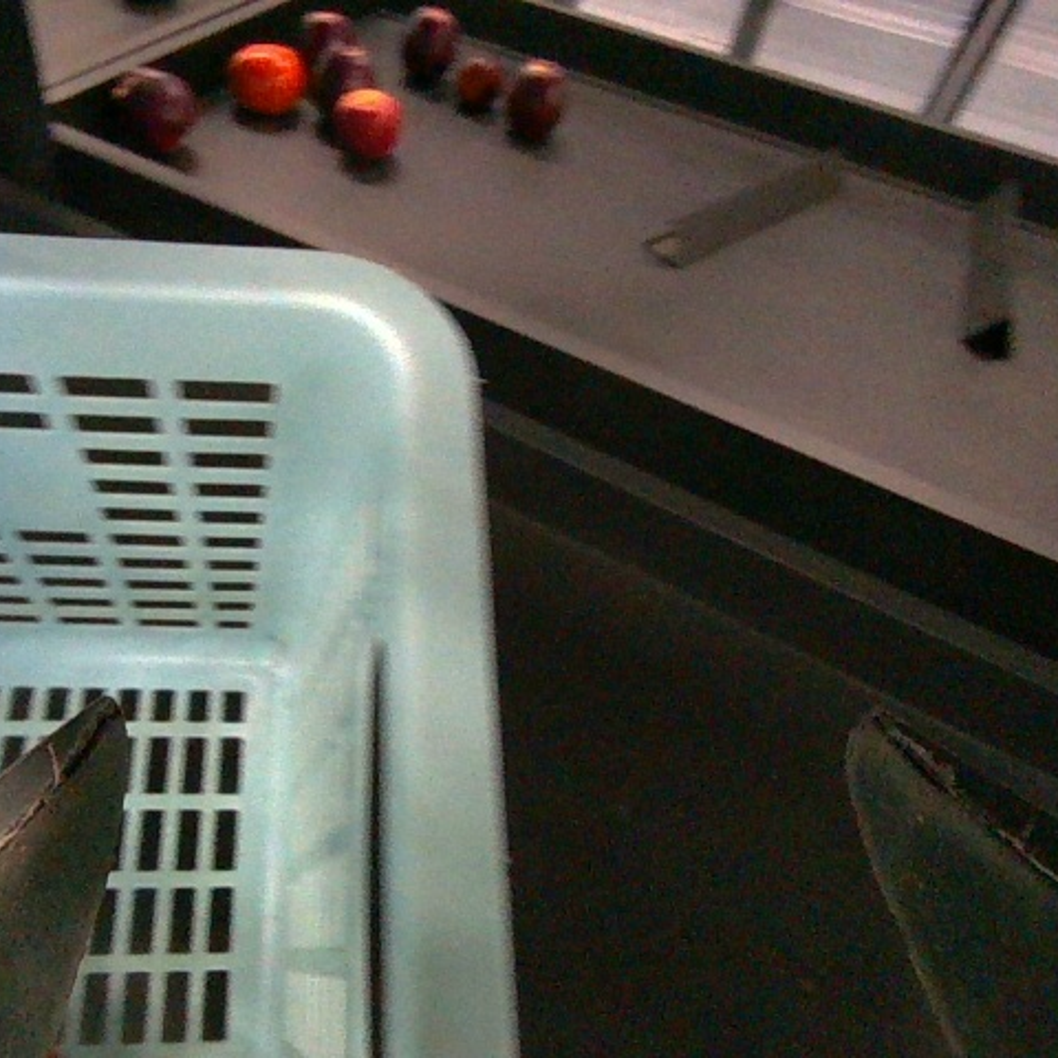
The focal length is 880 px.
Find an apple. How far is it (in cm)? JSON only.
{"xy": [157, 109], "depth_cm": 91.8}
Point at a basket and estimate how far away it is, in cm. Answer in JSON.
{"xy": [29, 474], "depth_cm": 25.8}
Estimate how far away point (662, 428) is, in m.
0.682
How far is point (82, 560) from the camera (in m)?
0.307
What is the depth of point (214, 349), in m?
0.219
